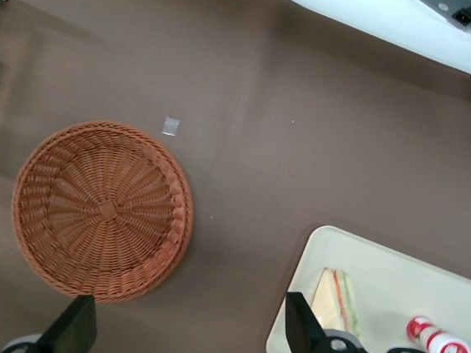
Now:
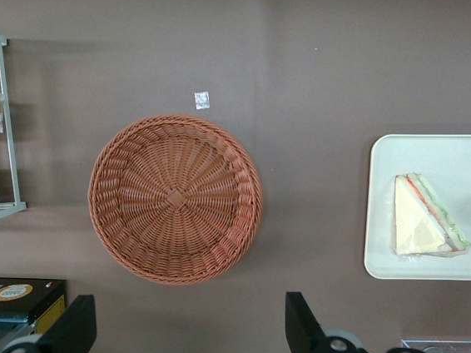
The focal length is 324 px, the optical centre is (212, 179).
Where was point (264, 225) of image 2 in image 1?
[184, 268]
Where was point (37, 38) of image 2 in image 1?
[37, 6]
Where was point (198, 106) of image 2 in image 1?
[164, 131]
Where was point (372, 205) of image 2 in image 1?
[293, 287]
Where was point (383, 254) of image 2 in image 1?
hidden
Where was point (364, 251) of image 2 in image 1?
[271, 330]
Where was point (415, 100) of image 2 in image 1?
[365, 203]
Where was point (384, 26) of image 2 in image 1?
[359, 126]
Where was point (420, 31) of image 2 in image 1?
[389, 143]
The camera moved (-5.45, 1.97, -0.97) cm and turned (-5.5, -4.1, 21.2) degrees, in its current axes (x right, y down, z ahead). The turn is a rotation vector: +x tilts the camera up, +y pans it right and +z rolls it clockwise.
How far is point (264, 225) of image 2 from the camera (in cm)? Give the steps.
Match in image 1: (184, 268)
Lens distortion: small
With the camera's turn undone = (184, 268) rotated by (5.5, 4.1, -21.2) degrees = (235, 236)
Parallax in x = 235 - 264 = -29 px
Pixels from centre = 235 - 212 = 23 px
Depth = (focal length * move right - pixels from centre * move ahead) / parallax = (324 * (-5.45) - 23 * (-0.97)) / (-29) = (-1765.8 - (-22.31)) / (-29) = -1743.49 / (-29) = 60.1 cm
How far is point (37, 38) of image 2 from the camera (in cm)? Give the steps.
Match in image 1: (37, 6)
Lens distortion: small
With the camera's turn undone = (37, 6) rotated by (5.5, 4.1, -21.2) degrees = (3, 46)
Parallax in x = 3 - 37 = -34 px
Pixels from centre = 3 - 212 = -209 px
Depth = (focal length * move right - pixels from centre * move ahead) / parallax = (324 * (-5.45) - (-209) * (-0.97)) / (-34) = (-1765.8 - 202.73) / (-34) = -1968.53 / (-34) = 57.9 cm
